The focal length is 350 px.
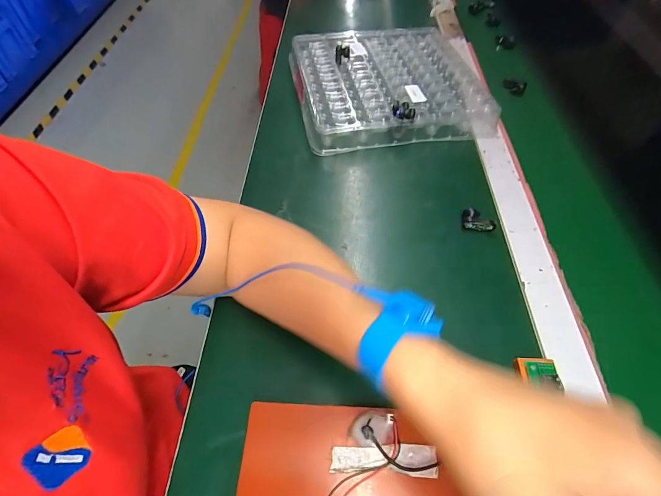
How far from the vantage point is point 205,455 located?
0.257 meters

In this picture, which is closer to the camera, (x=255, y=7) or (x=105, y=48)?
(x=255, y=7)

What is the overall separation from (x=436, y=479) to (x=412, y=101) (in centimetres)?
41.4

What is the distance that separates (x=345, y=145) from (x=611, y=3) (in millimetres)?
1083

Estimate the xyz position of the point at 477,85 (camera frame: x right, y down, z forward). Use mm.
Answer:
(204, -225, 479)

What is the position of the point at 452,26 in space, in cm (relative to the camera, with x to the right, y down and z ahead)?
(23.4, -42.5, 66.4)

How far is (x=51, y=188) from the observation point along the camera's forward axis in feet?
0.609

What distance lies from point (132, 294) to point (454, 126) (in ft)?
1.394

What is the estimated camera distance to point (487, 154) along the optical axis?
0.452 m

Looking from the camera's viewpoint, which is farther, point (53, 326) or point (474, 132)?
point (474, 132)

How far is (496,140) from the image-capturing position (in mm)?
461

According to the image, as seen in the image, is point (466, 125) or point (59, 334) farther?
point (466, 125)

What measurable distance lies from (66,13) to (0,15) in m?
0.284

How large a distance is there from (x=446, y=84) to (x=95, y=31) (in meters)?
1.994

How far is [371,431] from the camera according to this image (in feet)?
0.820

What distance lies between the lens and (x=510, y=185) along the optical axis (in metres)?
0.417

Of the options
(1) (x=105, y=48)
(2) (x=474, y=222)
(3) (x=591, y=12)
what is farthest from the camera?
(1) (x=105, y=48)

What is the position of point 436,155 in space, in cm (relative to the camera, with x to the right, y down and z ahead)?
(14.0, -12.2, 45.4)

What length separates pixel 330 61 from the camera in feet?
1.666

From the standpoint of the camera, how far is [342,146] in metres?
0.446

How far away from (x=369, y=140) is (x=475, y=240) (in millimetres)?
192

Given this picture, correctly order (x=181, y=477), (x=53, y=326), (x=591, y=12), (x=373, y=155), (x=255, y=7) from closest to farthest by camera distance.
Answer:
(x=53, y=326) → (x=181, y=477) → (x=373, y=155) → (x=591, y=12) → (x=255, y=7)

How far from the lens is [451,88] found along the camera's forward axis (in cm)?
49.8
